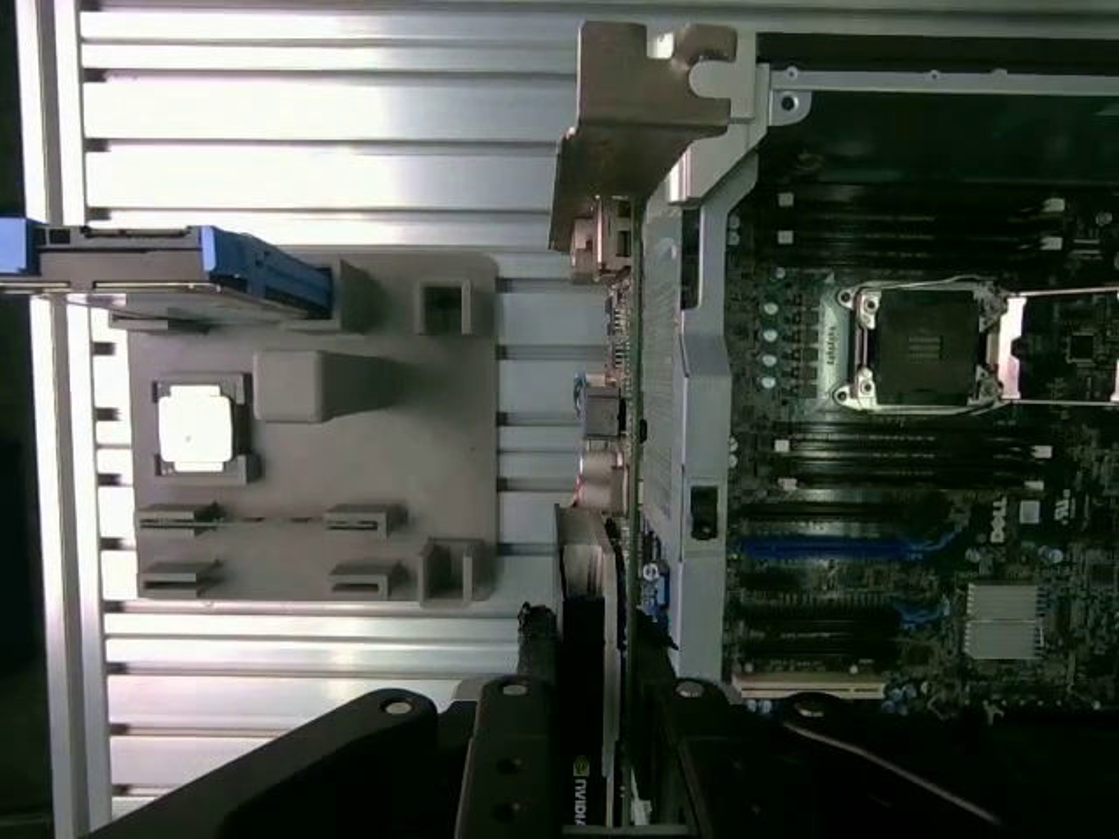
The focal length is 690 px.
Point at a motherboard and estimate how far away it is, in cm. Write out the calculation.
Pixel: (922, 332)
Opposite edges: (921, 713), (923, 186)
Size in pixels = √((923 - 921)² + (713 - 186)²) = 527 px
Actual size ≈ 31.0 cm
Depth = focal length · actual size / size in pixels = 690 · 31.0 / 527 = 40.6 cm
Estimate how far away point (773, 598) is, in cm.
40.6
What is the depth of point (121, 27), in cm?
40.5
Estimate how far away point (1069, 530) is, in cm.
40.2
